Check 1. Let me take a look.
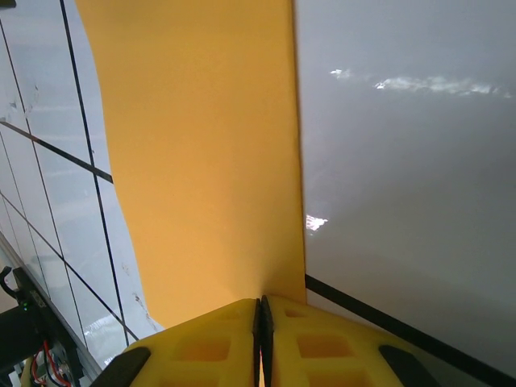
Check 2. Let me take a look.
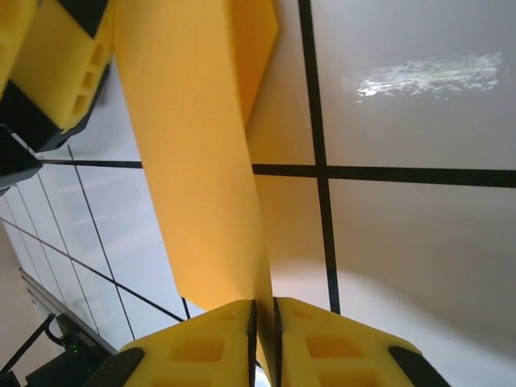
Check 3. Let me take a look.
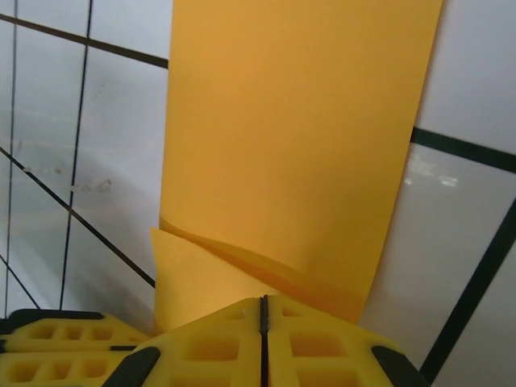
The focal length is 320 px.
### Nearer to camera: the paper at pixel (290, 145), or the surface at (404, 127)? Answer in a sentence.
It looks like the surface at (404, 127) is nearer.

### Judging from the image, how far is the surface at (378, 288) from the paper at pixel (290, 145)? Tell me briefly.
About 51 mm.

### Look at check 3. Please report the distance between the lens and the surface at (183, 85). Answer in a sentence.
Its depth is about 130 mm.

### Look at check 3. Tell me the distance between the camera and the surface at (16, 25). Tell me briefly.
Around 220 mm.

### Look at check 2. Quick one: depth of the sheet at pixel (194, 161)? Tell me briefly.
About 125 mm.

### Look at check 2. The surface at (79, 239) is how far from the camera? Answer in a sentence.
I'd estimate 279 mm.

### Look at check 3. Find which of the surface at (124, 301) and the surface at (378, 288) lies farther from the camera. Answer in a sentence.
The surface at (124, 301), it's more distant.

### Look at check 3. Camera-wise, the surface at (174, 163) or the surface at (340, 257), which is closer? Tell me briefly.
Closer: the surface at (340, 257)

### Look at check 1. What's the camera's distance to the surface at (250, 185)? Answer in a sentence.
It's roughly 83 mm from the lens.

